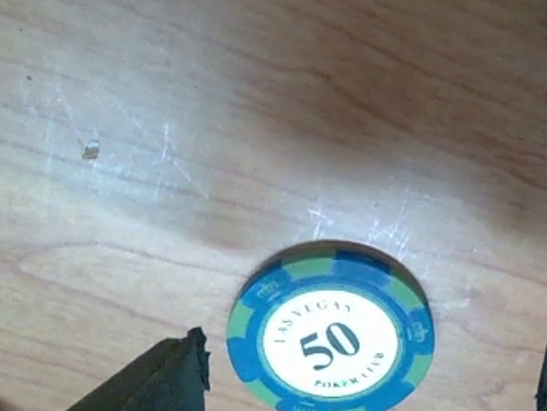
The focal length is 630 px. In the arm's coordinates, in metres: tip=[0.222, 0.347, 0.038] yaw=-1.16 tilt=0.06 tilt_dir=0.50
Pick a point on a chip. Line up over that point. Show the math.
Chip: pixel (329, 325)
Spot straight below the gripper: (373, 287)
Error right in the picture ≈ -0.008 m
Error up in the picture ≈ -0.008 m
Picture right, in the arm's axes = (cos(yaw), sin(yaw)) = (cos(-1.16), sin(-1.16)) = (0.399, -0.917)
Picture up, in the arm's axes = (-sin(yaw), cos(yaw)) = (0.917, 0.399)
Move = error right × picture right + error up × picture up = -0.008 × (0.399, -0.917) + (-0.008) × (0.917, 0.399) = (-0.011, 0.004) m
Target = tip + move = (0.222, 0.347) + (-0.011, 0.004) = (0.211, 0.351) m
Length of the move = √((-0.011)² + 0.004²) = 0.012 m
Lined up before moving (within 0.02 m)? 0.012 < 0.02, so yes
